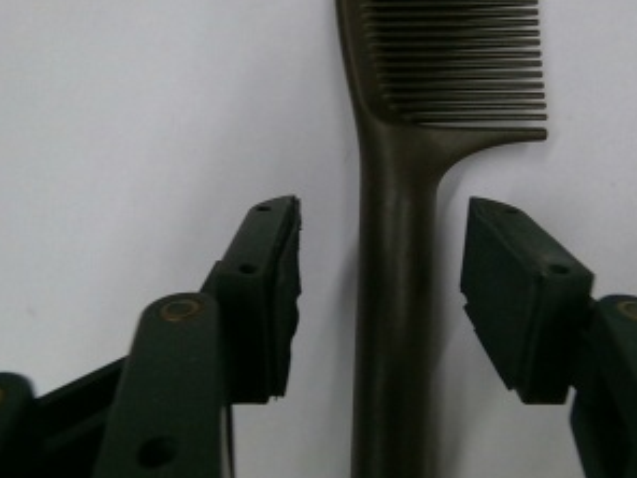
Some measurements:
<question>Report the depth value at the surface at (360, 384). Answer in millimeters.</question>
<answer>100mm</answer>
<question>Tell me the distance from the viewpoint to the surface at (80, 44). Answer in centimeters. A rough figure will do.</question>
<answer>15cm</answer>
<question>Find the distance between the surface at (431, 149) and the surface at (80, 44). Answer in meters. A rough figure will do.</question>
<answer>0.11m</answer>
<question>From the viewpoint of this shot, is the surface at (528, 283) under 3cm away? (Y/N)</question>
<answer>N</answer>
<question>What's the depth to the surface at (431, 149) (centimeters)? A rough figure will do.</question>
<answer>10cm</answer>
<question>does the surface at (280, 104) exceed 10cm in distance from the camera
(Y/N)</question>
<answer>Y</answer>
